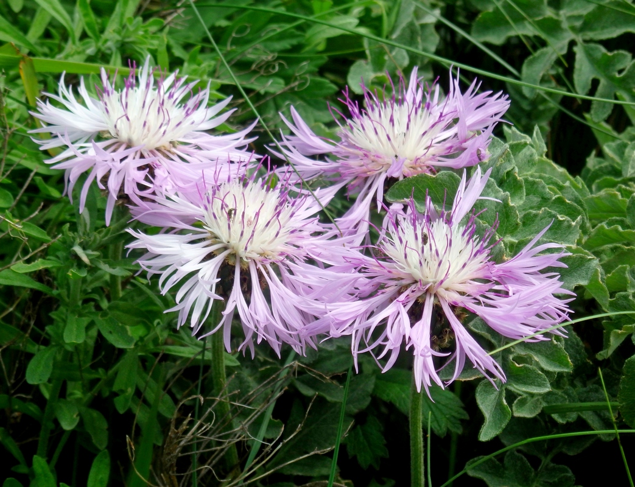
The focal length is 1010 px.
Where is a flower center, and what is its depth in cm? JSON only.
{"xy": [438, 254], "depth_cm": 21.8}
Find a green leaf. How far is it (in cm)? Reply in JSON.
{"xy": [425, 187], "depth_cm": 23.9}
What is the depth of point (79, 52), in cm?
30.2
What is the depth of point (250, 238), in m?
0.230
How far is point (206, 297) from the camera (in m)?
0.223
